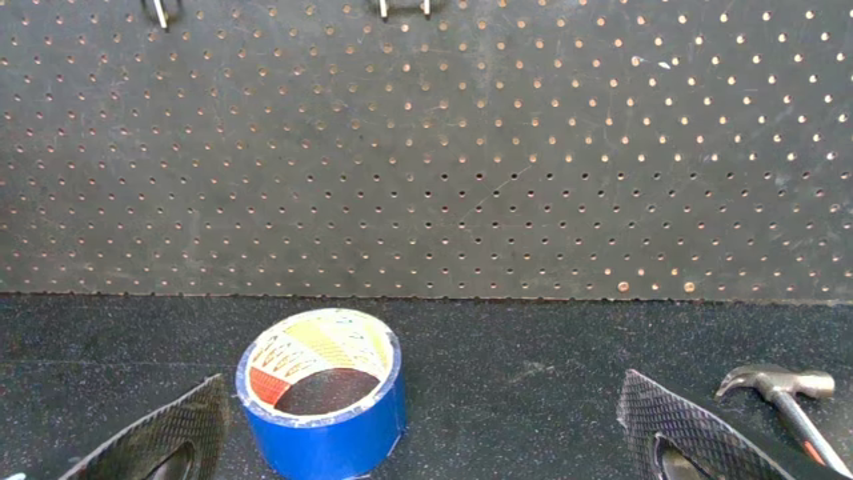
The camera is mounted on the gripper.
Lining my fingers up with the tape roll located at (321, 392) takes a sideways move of 7.0 centimeters left.
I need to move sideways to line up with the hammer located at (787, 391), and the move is 21.4 centimeters right.
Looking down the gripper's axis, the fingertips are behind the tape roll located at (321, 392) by 13.3 centimeters.
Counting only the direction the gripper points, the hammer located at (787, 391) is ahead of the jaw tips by 11.7 centimeters.
